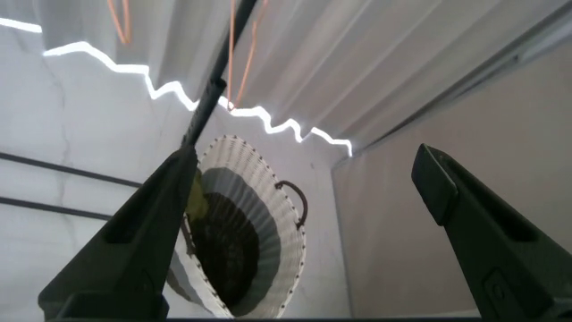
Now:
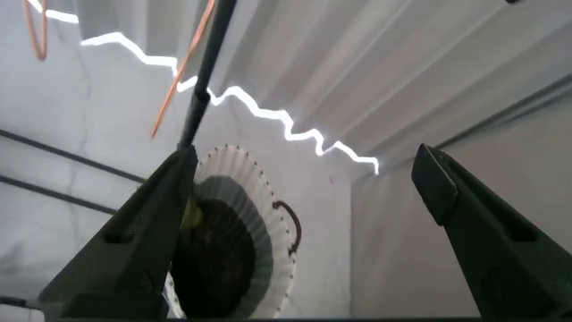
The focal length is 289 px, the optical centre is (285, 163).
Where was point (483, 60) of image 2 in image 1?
[436, 41]
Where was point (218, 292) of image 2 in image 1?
[225, 281]
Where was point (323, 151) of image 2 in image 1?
[302, 138]
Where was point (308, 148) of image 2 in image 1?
[288, 136]
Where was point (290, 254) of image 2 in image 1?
[299, 228]
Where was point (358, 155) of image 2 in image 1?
[333, 137]
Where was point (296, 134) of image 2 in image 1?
[275, 127]
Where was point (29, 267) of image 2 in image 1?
[29, 285]
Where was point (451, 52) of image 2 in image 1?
[410, 36]
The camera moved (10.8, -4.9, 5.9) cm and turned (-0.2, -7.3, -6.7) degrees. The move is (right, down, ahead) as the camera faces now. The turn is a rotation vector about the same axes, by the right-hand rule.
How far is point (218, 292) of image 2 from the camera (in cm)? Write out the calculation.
Match in image 1: (225, 281)
Lens distortion: small
Corrected for the turn = (225, 281) rotated by (0.2, 7.3, 6.7) degrees = (250, 272)
Shift in x = 250 − 218 = 32 px
Pixels from centre = 250 − 285 = -35 px
Depth = (focal length × move right − pixels from centre × move ahead) / shift = (289 × 10.8 − (-35) × 5.9) / 32 = (3121.2 − (-206.5)) / 32 = 3327.7 / 32 = 104.0 cm
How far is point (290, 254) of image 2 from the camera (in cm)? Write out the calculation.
Match in image 1: (299, 228)
Lens distortion: small
Corrected for the turn = (299, 228) rotated by (0.2, 7.3, 6.7) degrees = (328, 231)
Shift in x = 328 − 290 = 38 px
Pixels from centre = 328 − 285 = 43 px
Depth = (focal length × move right − pixels from centre × move ahead) / shift = (289 × 10.8 − 43 × 5.9) / 38 = (3121.2 − 253.7) / 38 = 2867.5 / 38 = 75.5 cm
